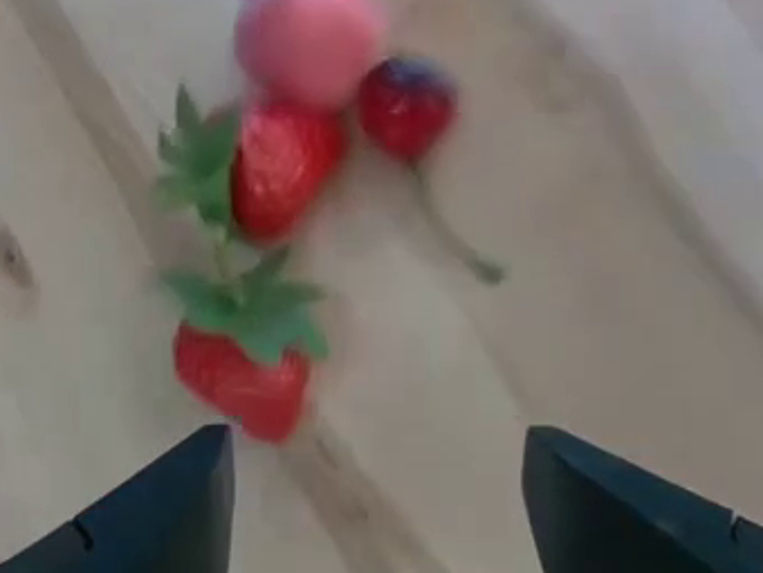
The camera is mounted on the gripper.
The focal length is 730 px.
how much to nudge the hand left or right for the fruit located at column 310, row 32

1.5 centimetres to the left

Estimate how much forward motion is left before the fingertips draw even with the fruit located at column 310, row 32.

about 7.7 centimetres

